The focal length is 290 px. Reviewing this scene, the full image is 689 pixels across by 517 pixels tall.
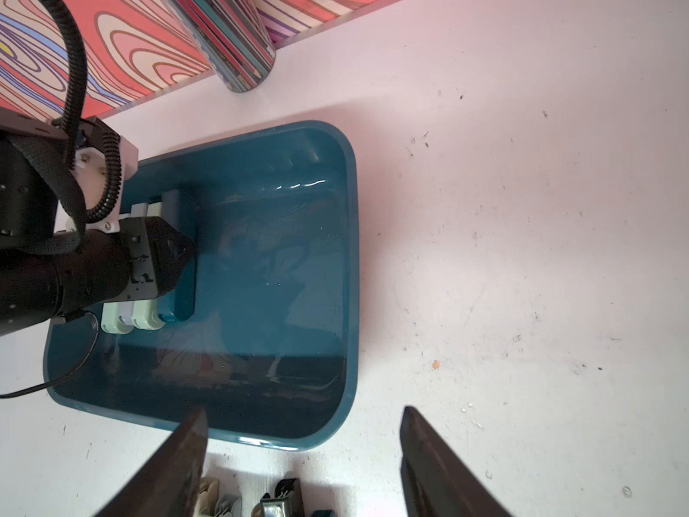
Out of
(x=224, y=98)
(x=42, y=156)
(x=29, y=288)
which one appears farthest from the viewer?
(x=224, y=98)

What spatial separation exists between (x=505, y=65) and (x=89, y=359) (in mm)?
556

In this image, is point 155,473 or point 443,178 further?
point 443,178

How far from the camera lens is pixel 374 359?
0.874 feet

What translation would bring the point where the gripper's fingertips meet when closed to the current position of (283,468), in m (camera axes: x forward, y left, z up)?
(0.167, 0.045, -0.130)

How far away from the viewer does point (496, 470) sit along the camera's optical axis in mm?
229

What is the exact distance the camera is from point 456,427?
0.241m

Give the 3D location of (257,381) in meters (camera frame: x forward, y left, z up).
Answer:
(0.286, 0.090, -0.117)

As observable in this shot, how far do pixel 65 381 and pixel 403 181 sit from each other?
16.57 inches

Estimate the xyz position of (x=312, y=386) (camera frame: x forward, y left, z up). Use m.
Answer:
(0.272, 0.032, -0.113)

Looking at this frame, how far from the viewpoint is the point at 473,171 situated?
28.6 cm

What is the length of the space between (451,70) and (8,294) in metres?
0.406

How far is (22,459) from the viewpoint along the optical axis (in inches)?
13.08

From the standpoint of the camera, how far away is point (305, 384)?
0.899 feet

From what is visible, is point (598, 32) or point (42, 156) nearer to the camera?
point (42, 156)

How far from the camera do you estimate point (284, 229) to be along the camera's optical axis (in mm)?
320

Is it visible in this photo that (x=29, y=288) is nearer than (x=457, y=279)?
Yes

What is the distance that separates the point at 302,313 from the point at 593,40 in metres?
0.354

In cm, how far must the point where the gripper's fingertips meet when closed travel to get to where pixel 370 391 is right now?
18.0

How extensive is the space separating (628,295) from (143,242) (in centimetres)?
37.8

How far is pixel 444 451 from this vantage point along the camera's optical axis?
77mm

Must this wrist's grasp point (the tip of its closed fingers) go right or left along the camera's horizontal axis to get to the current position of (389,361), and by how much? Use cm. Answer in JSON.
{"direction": "right", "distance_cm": 5.0}

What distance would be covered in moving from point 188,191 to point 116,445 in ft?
0.966

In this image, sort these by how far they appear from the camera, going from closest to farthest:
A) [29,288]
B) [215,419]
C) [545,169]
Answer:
[29,288] < [215,419] < [545,169]

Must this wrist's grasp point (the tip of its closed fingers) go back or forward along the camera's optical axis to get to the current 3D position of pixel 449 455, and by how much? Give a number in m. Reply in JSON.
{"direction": "back", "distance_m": 0.018}

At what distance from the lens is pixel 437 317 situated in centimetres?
26.3

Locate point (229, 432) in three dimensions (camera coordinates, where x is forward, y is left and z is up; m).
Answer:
(0.209, 0.088, -0.123)
